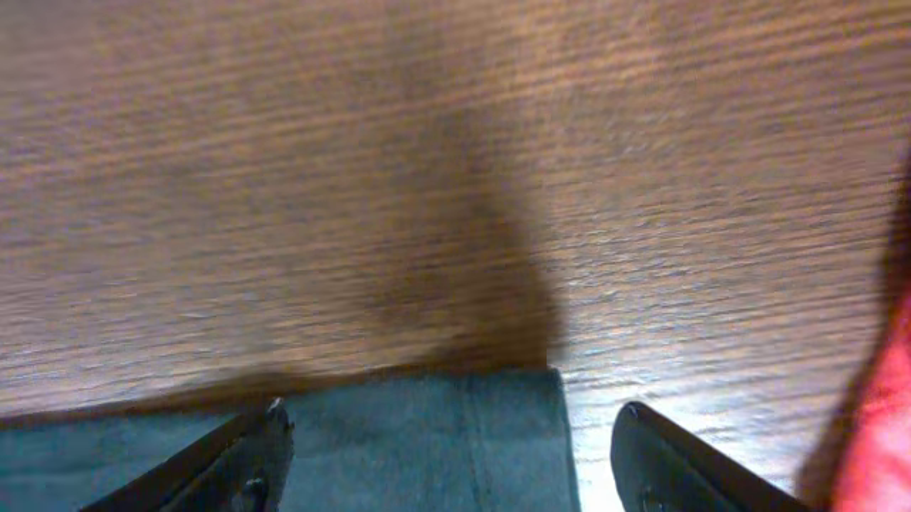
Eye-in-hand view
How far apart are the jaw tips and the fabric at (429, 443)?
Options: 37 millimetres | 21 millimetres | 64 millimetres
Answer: 21 millimetres
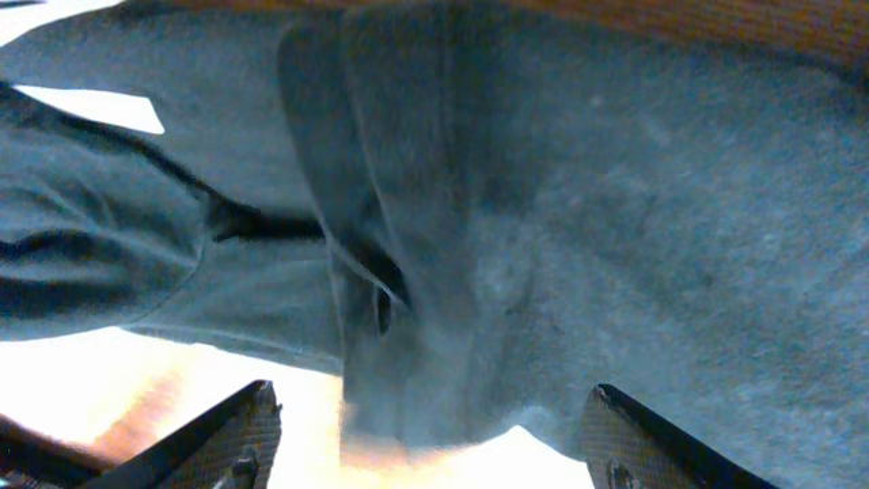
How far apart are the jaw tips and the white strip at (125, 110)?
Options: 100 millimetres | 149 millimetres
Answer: 149 millimetres
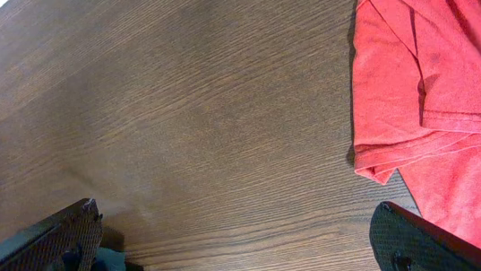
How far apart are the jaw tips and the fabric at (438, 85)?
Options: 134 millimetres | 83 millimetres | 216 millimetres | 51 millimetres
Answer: 216 millimetres
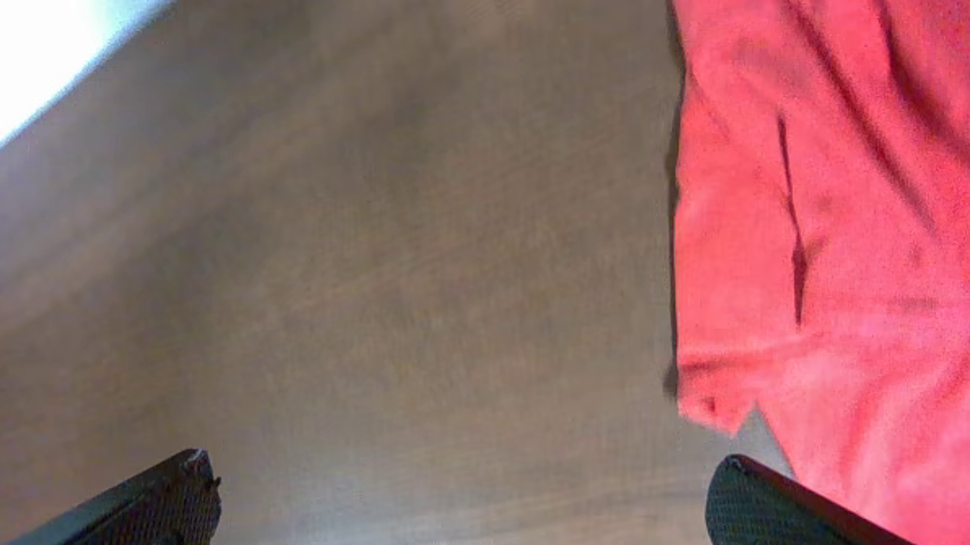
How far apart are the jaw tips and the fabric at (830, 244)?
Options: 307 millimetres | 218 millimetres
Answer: 218 millimetres
